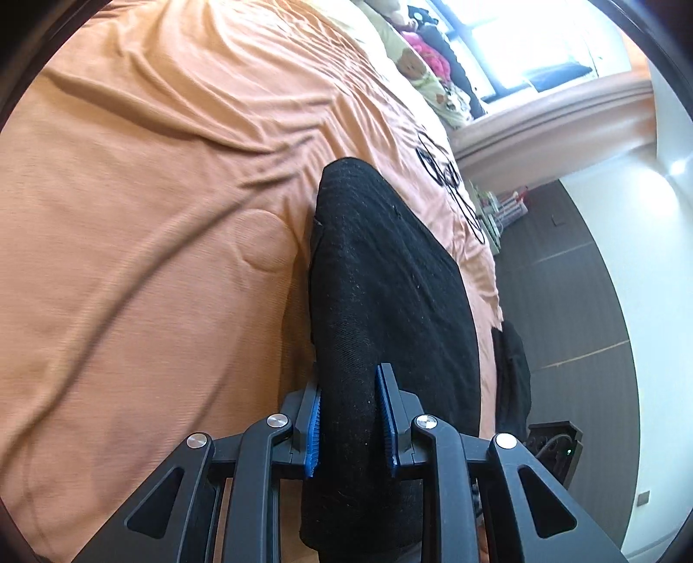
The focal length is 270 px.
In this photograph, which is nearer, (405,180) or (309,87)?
(309,87)

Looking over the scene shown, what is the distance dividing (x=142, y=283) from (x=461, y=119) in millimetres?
1767

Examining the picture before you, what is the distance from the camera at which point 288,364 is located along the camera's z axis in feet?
0.54

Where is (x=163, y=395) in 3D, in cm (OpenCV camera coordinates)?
(-8.7, 4.5, 10.0)

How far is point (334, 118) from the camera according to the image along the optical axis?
0.974ft

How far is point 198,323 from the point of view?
0.411 feet

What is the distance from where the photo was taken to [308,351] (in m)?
0.18

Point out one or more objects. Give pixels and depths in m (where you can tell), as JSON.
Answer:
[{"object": "black box", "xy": [555, 446]}, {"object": "bright window", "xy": [542, 43]}, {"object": "orange bed cover", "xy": [152, 217], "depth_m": 0.114}]

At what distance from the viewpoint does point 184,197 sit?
13.3 centimetres

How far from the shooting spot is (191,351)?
0.12 meters

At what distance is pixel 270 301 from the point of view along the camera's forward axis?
0.17 m

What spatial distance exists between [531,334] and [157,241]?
5.530ft

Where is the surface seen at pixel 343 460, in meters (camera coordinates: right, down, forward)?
(-0.002, 0.058, 0.085)

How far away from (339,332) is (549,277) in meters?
1.74

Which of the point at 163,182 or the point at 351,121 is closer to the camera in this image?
the point at 163,182

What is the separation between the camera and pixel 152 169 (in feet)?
0.38

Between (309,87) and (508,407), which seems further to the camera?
(508,407)

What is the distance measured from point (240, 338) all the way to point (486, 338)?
588 millimetres
